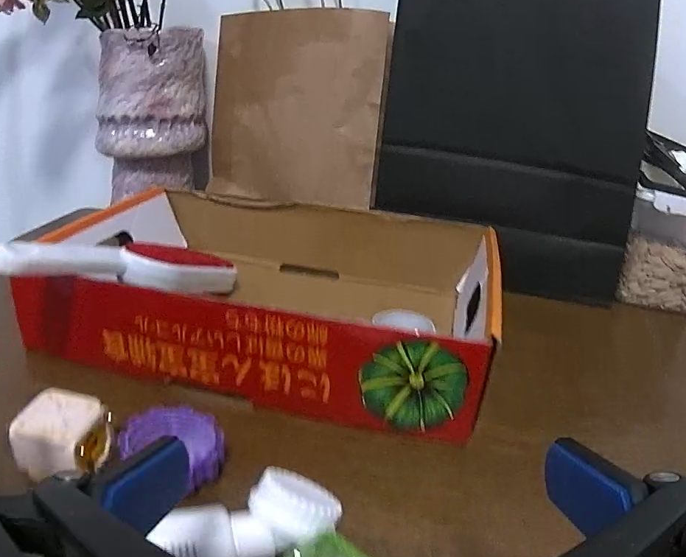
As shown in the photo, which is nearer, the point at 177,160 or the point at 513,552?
the point at 513,552

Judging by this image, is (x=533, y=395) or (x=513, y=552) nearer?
(x=513, y=552)

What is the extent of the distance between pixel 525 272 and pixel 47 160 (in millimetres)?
697

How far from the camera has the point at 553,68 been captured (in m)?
0.46

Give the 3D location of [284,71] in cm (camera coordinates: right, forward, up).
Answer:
(-6.5, 56.6, 22.5)

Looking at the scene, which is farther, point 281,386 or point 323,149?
point 323,149

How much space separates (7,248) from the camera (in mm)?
268

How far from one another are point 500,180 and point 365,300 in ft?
0.57

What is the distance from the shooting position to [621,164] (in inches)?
18.30

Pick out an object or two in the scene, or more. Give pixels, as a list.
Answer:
- white tape roll (405, 323)

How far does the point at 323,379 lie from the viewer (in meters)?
0.30

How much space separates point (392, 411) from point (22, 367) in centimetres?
26.0

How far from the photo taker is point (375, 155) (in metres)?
0.55

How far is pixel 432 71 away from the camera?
0.49 metres

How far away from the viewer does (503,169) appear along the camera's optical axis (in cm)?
49.9

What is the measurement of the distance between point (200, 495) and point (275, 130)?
0.42 meters

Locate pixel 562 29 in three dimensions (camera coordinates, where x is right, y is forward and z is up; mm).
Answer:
(200, 444, 236)

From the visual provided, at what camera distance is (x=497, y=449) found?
299mm
